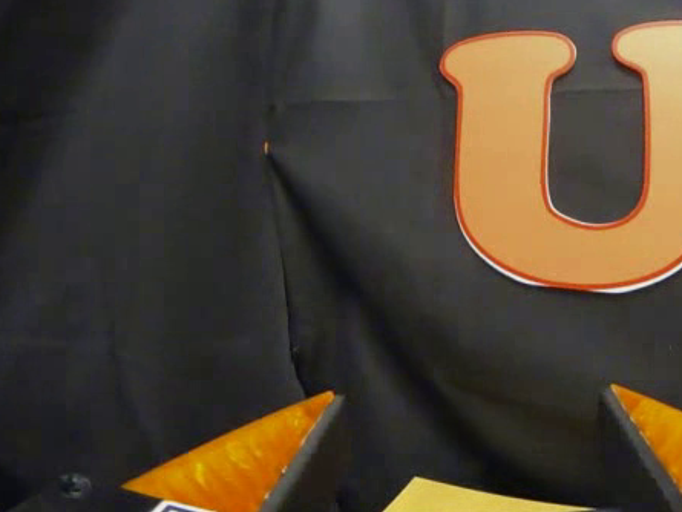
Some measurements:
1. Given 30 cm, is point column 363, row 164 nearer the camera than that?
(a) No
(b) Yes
a
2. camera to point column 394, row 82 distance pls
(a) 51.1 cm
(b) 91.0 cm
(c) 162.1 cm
a
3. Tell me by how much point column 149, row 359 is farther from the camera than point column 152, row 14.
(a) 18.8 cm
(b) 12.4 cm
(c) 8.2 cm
c
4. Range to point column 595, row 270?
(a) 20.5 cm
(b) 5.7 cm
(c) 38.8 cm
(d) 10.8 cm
c
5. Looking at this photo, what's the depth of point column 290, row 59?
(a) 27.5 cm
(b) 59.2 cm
b
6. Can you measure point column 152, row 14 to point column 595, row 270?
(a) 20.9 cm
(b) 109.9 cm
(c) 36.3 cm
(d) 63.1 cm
d
